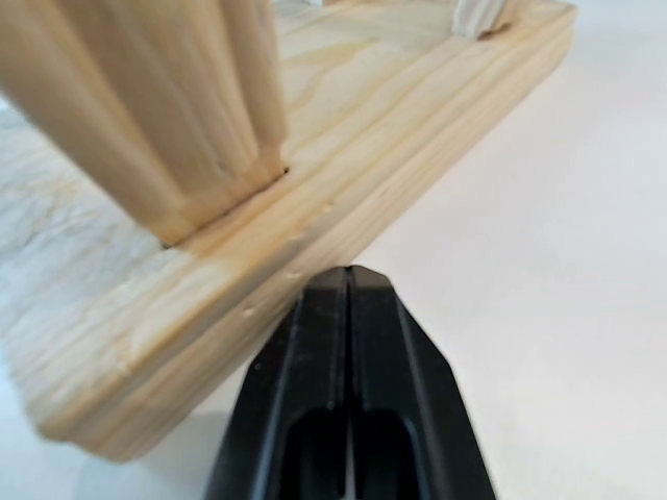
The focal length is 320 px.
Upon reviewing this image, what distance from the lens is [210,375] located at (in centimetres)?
8.0

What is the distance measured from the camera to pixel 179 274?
0.072 m

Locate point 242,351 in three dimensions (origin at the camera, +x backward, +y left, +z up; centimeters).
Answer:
(-8.6, 2.6, -2.3)

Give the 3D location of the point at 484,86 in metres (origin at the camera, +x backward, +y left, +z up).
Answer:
(-0.119, -0.055, 0.067)

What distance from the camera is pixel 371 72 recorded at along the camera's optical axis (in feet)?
0.415

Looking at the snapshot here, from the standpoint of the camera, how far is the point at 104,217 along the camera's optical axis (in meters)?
0.087

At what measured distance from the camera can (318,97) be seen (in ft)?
0.392

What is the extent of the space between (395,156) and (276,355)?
68 millimetres

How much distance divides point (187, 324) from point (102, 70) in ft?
0.152

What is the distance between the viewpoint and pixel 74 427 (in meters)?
0.060

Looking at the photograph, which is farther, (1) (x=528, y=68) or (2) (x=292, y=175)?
(1) (x=528, y=68)

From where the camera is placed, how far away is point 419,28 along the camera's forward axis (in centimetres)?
15.0

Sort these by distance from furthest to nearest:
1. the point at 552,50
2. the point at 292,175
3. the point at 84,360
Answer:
the point at 552,50 > the point at 292,175 > the point at 84,360

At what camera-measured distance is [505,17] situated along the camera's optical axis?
137 millimetres

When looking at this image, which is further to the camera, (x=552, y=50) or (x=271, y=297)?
(x=552, y=50)

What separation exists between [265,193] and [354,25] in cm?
12.6

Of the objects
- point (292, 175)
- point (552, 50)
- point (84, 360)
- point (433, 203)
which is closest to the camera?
point (84, 360)

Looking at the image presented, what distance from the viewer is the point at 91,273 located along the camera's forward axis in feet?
0.249

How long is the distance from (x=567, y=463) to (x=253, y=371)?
0.233 feet

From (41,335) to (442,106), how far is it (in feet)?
0.423

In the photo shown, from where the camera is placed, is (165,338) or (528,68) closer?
(165,338)

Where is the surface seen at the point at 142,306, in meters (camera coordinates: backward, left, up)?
(-0.068, 0.042, -0.009)

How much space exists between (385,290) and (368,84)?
0.087 meters
